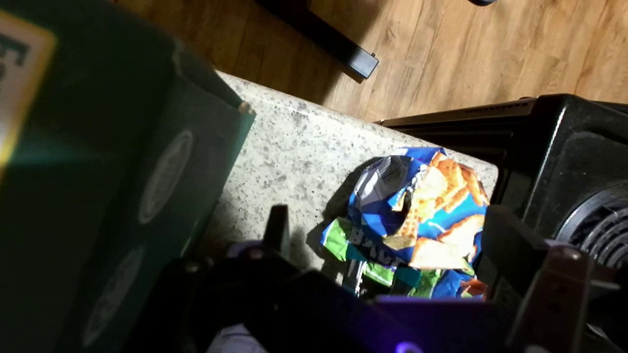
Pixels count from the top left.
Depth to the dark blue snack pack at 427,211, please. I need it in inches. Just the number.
12.1
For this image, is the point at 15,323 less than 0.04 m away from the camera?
No.
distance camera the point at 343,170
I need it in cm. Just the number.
38.8
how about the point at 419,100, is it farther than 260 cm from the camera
No.
